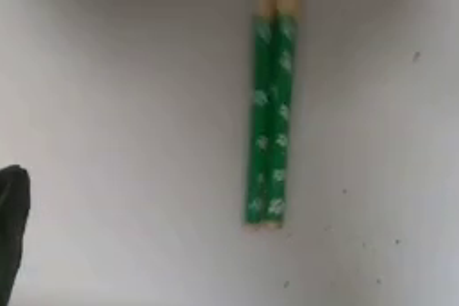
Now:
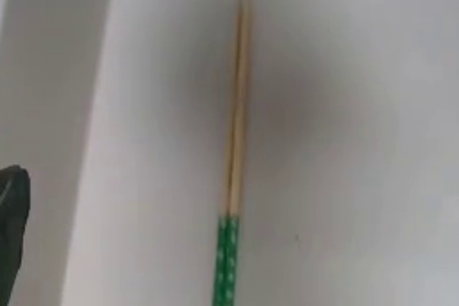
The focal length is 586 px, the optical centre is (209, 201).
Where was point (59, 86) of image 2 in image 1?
out of view
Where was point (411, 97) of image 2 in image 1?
out of view
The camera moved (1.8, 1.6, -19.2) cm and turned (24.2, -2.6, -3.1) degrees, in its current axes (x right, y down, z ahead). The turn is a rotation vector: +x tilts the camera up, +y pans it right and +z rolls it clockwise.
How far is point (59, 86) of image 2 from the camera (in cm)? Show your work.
Match in image 1: out of view, so can't triangulate
Estimated depth ≈ 38.7 cm
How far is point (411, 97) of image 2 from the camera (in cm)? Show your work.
Match in image 1: out of view, so can't triangulate
Estimated depth ≈ 39.5 cm
